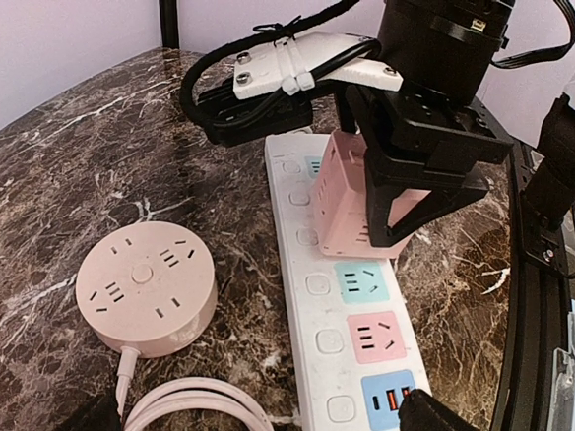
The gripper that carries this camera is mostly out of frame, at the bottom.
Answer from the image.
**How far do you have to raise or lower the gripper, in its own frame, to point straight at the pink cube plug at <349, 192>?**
Up by 3.8 centimetres.

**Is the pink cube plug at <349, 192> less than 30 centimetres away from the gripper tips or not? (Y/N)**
Y.

